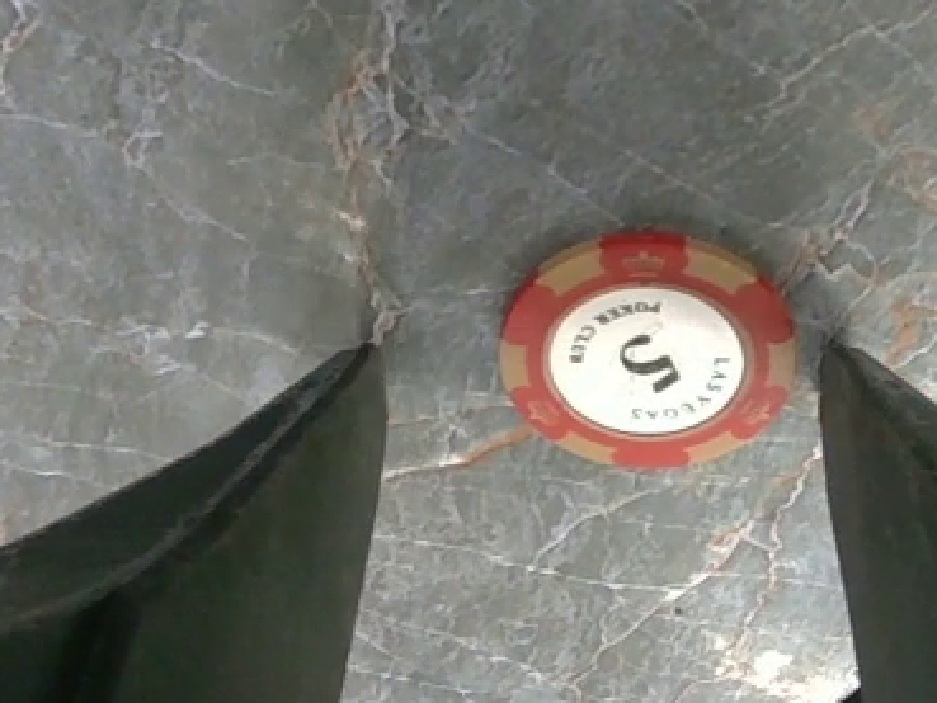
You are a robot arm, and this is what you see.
The estimated depth of the red-white poker chip @ [648, 326] from the camera is 142 millimeters.
Side to side, the width of the red-white poker chip @ [648, 326] is about 39 millimeters.
